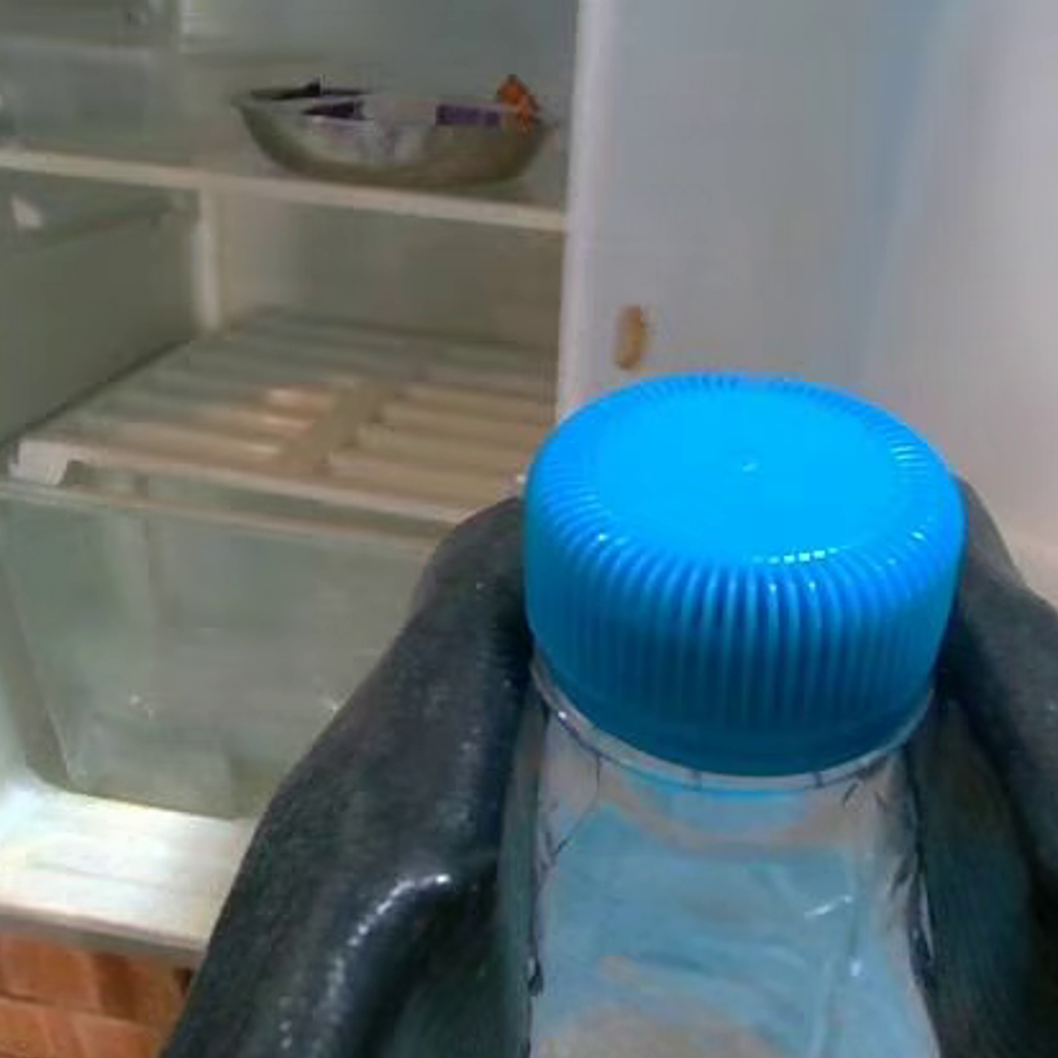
What would a ruler say the metal bowl is, lengthwise? A rough figure will do. Say it as you would aloud. Thirteen centimetres
